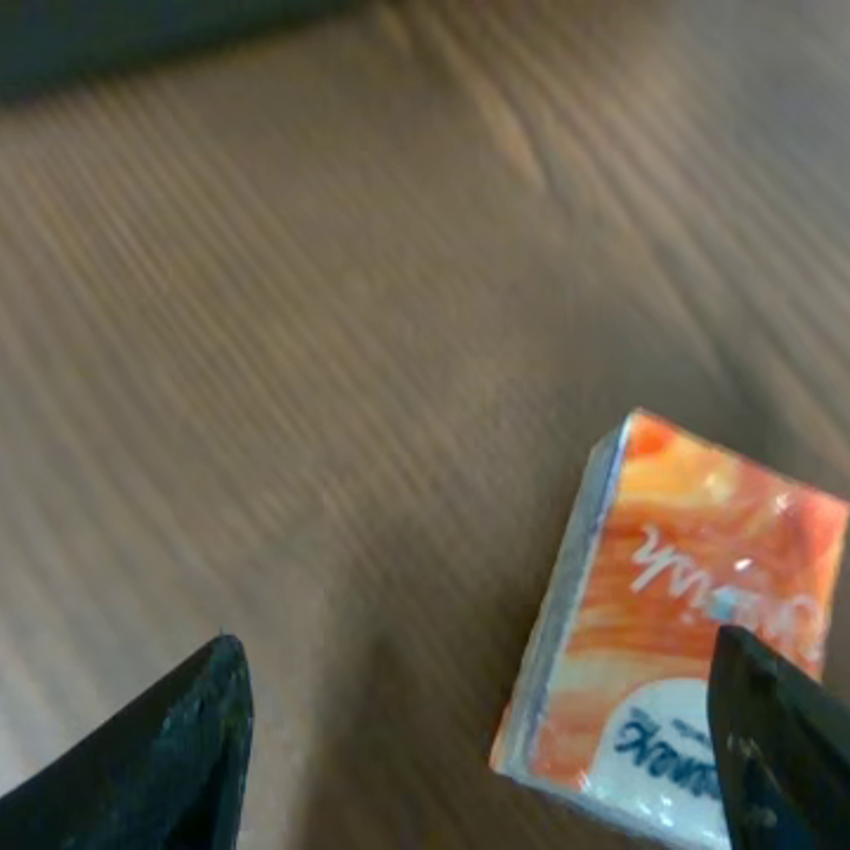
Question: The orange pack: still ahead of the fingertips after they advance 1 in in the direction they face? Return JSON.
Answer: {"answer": true}

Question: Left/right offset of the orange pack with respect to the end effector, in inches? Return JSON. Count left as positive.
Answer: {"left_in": -1.8}

